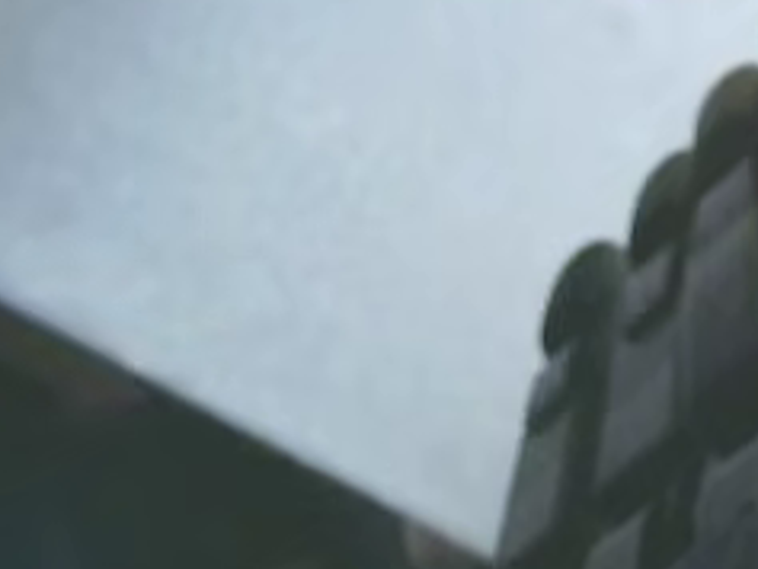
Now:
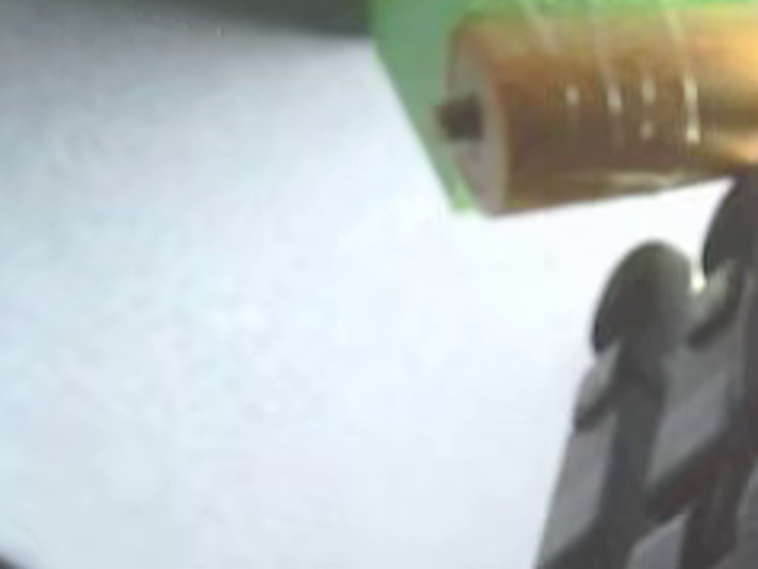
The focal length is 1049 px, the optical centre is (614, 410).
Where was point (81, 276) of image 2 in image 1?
[167, 94]
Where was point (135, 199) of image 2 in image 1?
[199, 7]
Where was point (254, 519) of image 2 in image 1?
[377, 324]
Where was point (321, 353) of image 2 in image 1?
[407, 148]
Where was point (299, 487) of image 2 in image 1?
[412, 288]
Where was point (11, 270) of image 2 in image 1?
[102, 96]
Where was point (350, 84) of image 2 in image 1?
out of view
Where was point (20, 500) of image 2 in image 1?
[162, 324]
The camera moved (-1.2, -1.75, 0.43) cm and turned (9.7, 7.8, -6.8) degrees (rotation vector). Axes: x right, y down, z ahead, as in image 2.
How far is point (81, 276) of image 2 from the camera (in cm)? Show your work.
Same point in image 1: (167, 94)
Lens distortion: small
With the camera's turn undone = (167, 94) rotated by (-9.7, -7.8, 6.8) degrees = (42, 206)
Parallax in y = 206 - 276 = -70 px
Pixels from centre = 206 - 410 = -204 px
Depth = (focal length · move down - pixels from centre · move ahead) / parallax = (1049 · (-1.75) - (-204) · 0.43) / (-70) = (-1835.75 - (-87.72)) / (-70) = -1748.03 / (-70) = 25.0 cm
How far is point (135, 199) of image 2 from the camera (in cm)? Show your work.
Same point in image 1: (199, 7)
Lens distortion: small
With the camera's turn undone = (199, 7) rotated by (-9.7, -7.8, 6.8) degrees = (94, 128)
Parallax in y = 128 - 199 = -71 px
Pixels from centre = 128 - 410 = -282 px
Depth = (focal length · move down - pixels from centre · move ahead) / parallax = (1049 · (-1.75) - (-282) · 0.43) / (-71) = (-1835.75 - (-121.26)) / (-71) = -1714.49 / (-71) = 24.1 cm
